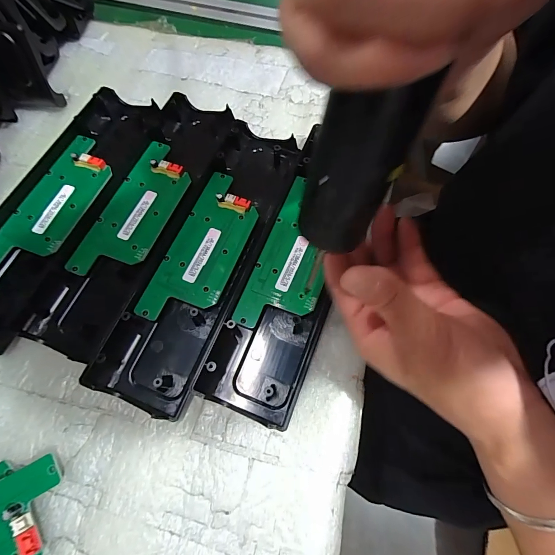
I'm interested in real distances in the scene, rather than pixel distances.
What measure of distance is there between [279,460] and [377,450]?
152 millimetres

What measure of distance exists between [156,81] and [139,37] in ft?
0.271

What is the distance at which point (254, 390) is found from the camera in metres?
0.218

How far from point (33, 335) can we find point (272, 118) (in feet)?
0.917

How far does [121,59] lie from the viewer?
0.347 meters

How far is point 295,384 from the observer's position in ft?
0.717

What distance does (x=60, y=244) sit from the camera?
25.1 cm

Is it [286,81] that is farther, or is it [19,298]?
[286,81]

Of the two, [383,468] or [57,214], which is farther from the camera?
[383,468]

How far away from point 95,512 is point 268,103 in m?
0.365

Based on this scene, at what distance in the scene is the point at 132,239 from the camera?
0.832ft

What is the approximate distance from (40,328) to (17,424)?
65mm

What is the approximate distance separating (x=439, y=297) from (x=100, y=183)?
28.2 cm

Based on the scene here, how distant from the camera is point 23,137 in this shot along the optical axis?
0.308 m

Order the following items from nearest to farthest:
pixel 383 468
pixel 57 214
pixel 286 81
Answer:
pixel 57 214 → pixel 383 468 → pixel 286 81

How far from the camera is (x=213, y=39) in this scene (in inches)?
14.11

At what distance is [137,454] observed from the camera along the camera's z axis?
0.207 m

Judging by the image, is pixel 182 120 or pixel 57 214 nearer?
pixel 57 214

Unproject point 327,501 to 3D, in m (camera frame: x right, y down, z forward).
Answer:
(0.031, 0.141, 0.198)

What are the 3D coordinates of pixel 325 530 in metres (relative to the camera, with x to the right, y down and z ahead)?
(0.029, 0.155, 0.193)

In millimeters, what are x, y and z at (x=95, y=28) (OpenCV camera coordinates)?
(-211, -289, 364)

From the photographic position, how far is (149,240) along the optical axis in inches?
9.98

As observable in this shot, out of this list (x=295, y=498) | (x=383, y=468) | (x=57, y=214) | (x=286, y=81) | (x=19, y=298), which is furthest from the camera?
(x=286, y=81)
